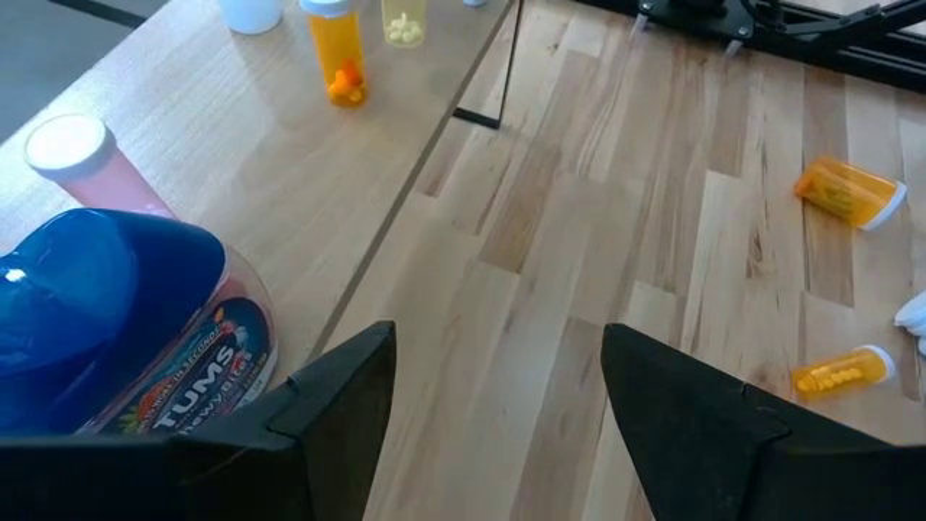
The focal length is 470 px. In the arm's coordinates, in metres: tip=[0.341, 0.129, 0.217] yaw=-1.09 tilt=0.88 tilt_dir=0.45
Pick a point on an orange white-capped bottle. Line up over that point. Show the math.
Orange white-capped bottle: at (860, 196)
Where the gripper would land: (469, 470)
Offset right in the image ≈ 0.333 m
Offset up in the image ≈ 0.213 m
Image right, in the arm's axes = (cos(yaw), sin(yaw)) = (cos(-1.09), sin(-1.09)) = (0.462, -0.887)
Image up, in the arm's axes = (-sin(yaw), cos(yaw)) = (0.887, 0.462)
Move = offset right × image right + offset up × image up = 0.333 × (0.462, -0.887) + 0.213 × (0.887, 0.462) = (0.343, -0.197) m
New position = tip + move = (0.341, 0.129) + (0.343, -0.197) = (0.684, -0.068) m
Length of the move = √(0.343² + (-0.197)²) = 0.396 m
Lined up before moving (within 0.02 m)? 0.396 ≥ 0.02, so no
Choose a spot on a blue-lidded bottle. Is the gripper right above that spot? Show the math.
Blue-lidded bottle: at (139, 339)
Where the gripper would land: (469, 470)
Offset right in the image ≈ -0.089 m
Offset up in the image ≈ 0.001 m
Image right, in the arm's axes = (cos(yaw), sin(yaw)) = (cos(-1.09), sin(-1.09)) = (0.462, -0.887)
Image up, in the arm's axes = (-sin(yaw), cos(yaw)) = (0.887, 0.462)
Move = offset right × image right + offset up × image up = -0.089 × (0.462, -0.887) + 0.001 × (0.887, 0.462) = (-0.040, 0.079) m
New position = tip + move = (0.341, 0.129) + (-0.040, 0.079) = (0.301, 0.208) m
Length of the move = √((-0.040)² + 0.079²) = 0.089 m
Lined up (within 0.02 m)? 0.089 ≥ 0.02, so no
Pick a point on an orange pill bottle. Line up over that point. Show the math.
Orange pill bottle: at (352, 81)
Where the gripper would land: (469, 470)
Offset right in the image ≈ -0.070 m
Offset up in the image ≈ 0.172 m
Image right, in the arm's axes = (cos(yaw), sin(yaw)) = (cos(-1.09), sin(-1.09)) = (0.462, -0.887)
Image up, in the arm's axes = (-sin(yaw), cos(yaw)) = (0.887, 0.462)
Move = offset right × image right + offset up × image up = -0.070 × (0.462, -0.887) + 0.172 × (0.887, 0.462) = (0.120, 0.142) m
New position = tip + move = (0.341, 0.129) + (0.120, 0.142) = (0.461, 0.271) m
Length of the move = √(0.120² + 0.142²) = 0.186 m
Lined up before moving (within 0.02 m)? 0.186 ≥ 0.02, so no
